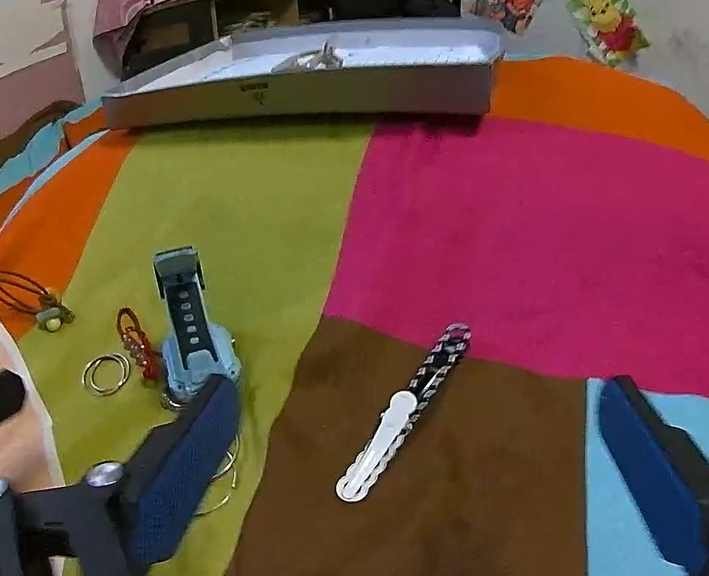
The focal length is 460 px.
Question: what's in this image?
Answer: A gripper's view of a bright colour-block cloth with a watch, some rings, bracelet-like bands and a white-and-black strip lying on it, and a shallow open box at the back.

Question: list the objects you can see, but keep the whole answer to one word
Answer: Accessories

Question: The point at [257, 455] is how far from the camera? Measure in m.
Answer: about 0.198 metres

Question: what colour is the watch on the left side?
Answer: The watch is light blue.

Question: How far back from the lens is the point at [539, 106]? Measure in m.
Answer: about 0.285 metres

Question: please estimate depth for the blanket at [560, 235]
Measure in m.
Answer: about 0.228 metres

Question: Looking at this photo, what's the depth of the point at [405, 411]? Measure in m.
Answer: about 0.198 metres

